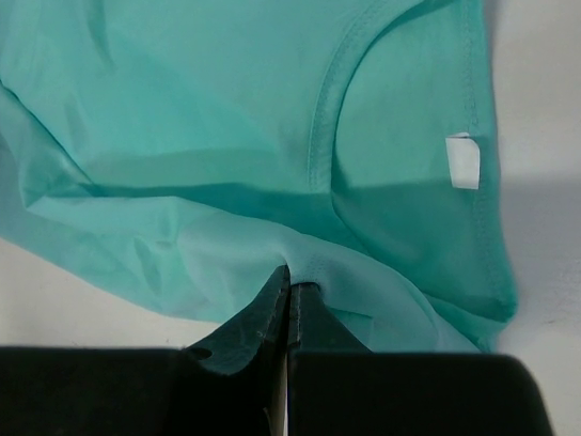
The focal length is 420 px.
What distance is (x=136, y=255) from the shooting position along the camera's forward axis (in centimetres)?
36.2

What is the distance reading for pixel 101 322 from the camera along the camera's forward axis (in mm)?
439

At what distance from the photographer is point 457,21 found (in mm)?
199

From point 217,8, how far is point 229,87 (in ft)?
0.157

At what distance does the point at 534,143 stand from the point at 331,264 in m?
0.125

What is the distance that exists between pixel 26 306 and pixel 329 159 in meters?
0.457

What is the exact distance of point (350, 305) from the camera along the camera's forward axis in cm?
16.4

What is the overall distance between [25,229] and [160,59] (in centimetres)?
27.2

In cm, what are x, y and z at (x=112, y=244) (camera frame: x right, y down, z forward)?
(-15.7, 2.3, 37.6)

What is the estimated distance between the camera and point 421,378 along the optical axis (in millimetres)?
32

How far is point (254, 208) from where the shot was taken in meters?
0.293

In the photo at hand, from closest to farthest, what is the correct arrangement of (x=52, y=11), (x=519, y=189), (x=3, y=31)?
1. (x=519, y=189)
2. (x=52, y=11)
3. (x=3, y=31)

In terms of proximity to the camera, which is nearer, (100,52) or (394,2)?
(394,2)

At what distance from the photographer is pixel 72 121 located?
36.8 cm

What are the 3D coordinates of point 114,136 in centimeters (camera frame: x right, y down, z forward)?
(-14.2, -6.6, 34.7)

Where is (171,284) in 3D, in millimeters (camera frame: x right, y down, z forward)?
(-98, 55, 349)

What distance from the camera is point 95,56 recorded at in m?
0.333

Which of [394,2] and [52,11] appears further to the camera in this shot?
[52,11]

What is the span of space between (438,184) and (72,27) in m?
0.306

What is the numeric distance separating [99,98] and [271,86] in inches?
6.51

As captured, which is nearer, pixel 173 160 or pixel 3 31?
pixel 173 160

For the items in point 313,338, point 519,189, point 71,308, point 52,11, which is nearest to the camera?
point 313,338

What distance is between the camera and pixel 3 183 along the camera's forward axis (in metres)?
0.455
